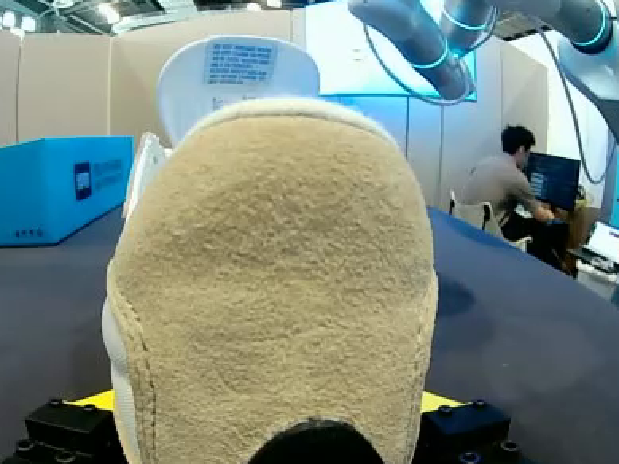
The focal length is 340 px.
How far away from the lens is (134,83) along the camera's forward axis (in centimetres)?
225.7

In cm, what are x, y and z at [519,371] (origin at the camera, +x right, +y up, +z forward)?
(13.5, -8.2, 16.8)

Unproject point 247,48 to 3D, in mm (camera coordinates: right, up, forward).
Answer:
(-27, 89, 143)

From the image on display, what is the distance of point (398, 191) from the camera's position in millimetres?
60

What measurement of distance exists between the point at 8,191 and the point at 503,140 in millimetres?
2385

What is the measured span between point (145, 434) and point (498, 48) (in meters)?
2.86

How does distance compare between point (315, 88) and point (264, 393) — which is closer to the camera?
point (264, 393)

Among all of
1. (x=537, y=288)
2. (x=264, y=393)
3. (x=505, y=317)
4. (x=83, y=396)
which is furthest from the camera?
(x=537, y=288)

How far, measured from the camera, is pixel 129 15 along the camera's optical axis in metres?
4.67

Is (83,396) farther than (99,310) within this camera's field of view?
No

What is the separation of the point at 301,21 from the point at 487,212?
5.795 feet

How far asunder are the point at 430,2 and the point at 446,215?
1526 millimetres

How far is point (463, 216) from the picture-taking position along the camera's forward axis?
1956 mm

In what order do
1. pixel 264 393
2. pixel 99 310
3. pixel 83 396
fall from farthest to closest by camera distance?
1. pixel 99 310
2. pixel 83 396
3. pixel 264 393

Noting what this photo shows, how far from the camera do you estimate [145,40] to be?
85.02 inches

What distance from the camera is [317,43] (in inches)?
74.23

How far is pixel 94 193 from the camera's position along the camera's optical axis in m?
0.46

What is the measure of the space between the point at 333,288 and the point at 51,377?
17.6cm

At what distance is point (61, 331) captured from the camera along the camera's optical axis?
0.17m

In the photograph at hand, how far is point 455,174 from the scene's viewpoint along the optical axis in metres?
2.11

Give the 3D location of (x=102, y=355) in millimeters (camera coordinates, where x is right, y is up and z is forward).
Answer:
(-120, -71, 160)

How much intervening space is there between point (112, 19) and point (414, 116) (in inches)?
234.79
